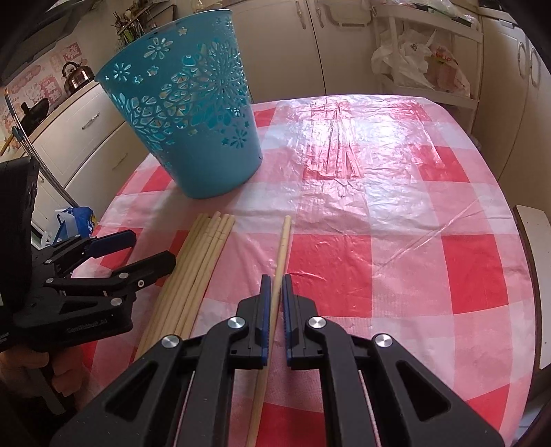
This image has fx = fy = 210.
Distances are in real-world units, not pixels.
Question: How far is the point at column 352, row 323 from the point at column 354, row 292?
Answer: 19 mm

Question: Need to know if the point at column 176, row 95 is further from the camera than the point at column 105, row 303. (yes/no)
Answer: yes

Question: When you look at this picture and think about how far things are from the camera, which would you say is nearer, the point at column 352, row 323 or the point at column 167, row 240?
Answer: the point at column 352, row 323

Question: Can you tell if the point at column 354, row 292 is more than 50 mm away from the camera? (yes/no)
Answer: yes

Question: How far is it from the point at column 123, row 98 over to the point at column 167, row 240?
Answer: 134 mm

